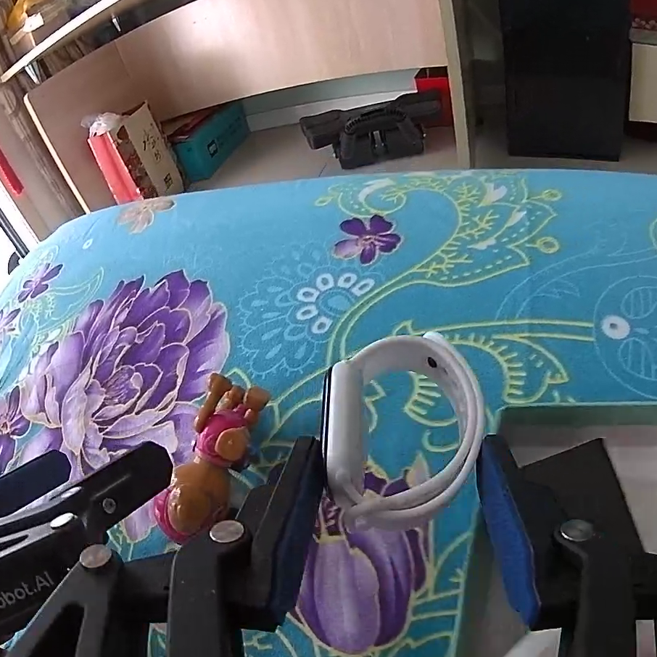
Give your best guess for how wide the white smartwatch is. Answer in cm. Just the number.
4.6
